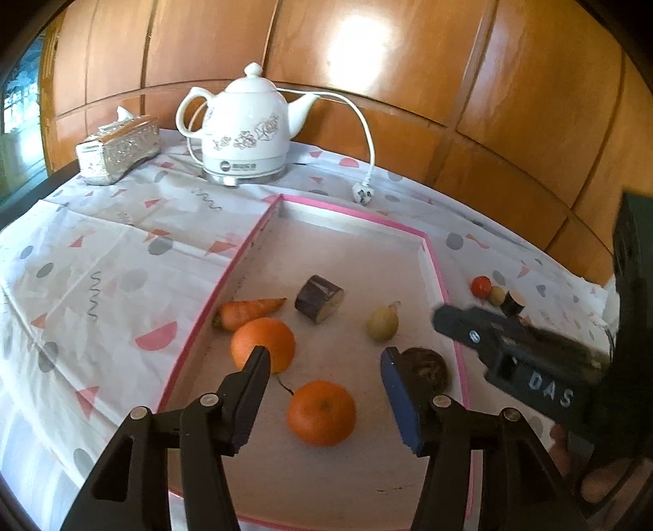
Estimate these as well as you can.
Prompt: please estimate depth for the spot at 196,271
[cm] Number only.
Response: 21.1

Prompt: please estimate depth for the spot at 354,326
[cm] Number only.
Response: 20.2

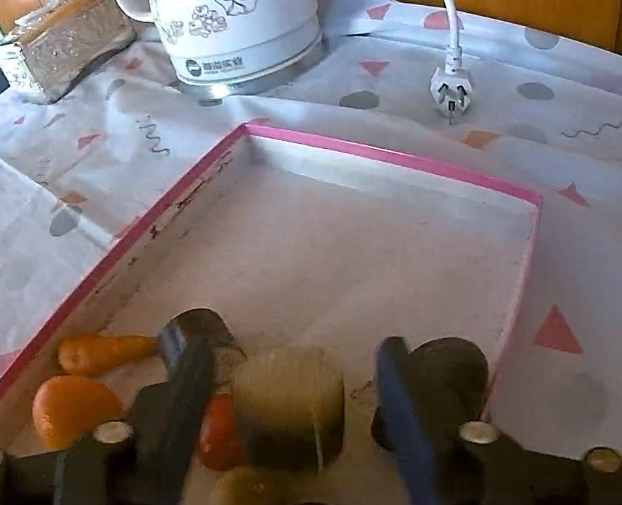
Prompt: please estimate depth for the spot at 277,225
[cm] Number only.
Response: 24.6

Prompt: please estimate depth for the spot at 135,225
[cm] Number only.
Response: 22.3

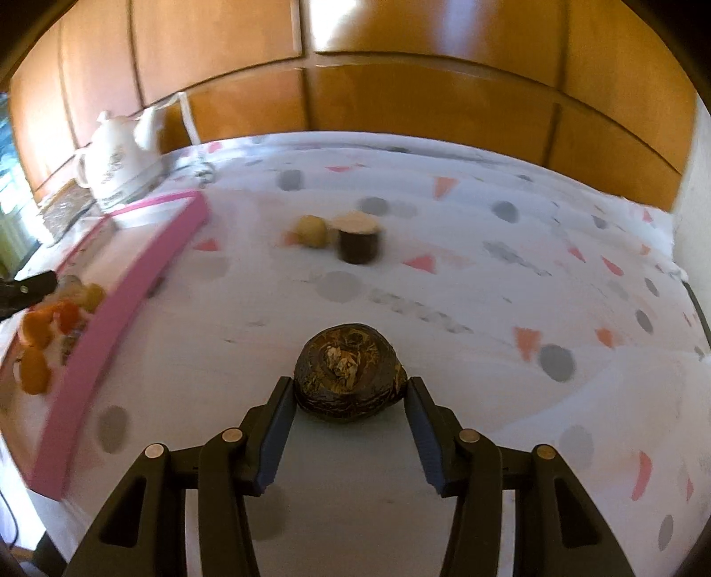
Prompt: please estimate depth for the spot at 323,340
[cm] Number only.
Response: 11.6

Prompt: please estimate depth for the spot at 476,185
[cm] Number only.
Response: 23.5

